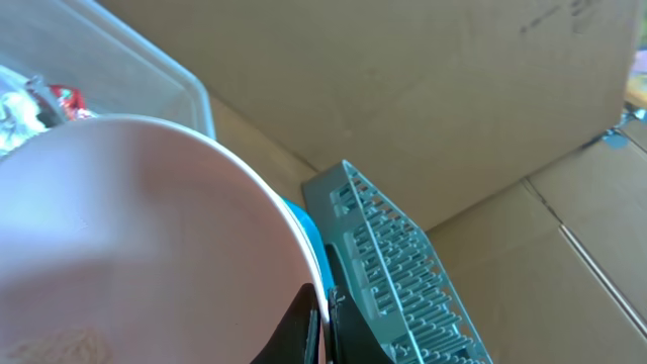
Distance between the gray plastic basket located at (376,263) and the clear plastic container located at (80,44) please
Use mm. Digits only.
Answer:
462
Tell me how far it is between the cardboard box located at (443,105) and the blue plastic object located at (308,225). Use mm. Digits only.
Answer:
443
